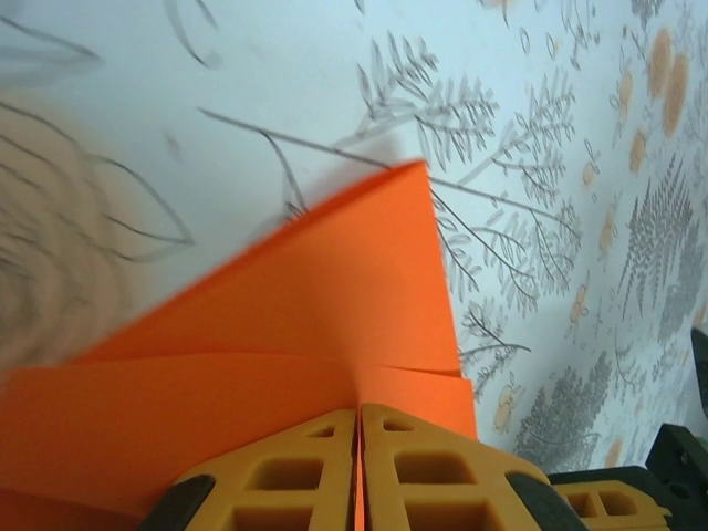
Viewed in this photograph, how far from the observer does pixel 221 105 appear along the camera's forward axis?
0.202 feet

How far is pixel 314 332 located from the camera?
0.084 m

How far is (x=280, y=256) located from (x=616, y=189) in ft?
0.577

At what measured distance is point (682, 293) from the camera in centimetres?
35.6

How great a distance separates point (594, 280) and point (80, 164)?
0.656ft

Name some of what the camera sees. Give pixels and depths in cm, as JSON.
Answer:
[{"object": "paper", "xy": [333, 300], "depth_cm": 8.3}]

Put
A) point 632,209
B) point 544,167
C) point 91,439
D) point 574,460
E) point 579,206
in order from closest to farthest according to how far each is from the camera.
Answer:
point 91,439 → point 544,167 → point 579,206 → point 632,209 → point 574,460

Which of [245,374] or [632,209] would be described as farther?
[632,209]

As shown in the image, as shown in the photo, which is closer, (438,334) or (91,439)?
(91,439)

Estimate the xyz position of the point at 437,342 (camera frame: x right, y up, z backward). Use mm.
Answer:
(22, -19, -107)

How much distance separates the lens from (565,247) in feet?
0.529

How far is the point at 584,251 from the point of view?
0.579ft

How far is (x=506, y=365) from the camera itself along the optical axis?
146mm

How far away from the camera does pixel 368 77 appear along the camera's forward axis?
0.079m

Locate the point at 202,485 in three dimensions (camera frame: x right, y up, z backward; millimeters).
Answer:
(-21, -31, -62)

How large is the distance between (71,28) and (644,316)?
32.4 cm

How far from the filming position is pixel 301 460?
71 millimetres

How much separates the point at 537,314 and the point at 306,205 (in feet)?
0.369
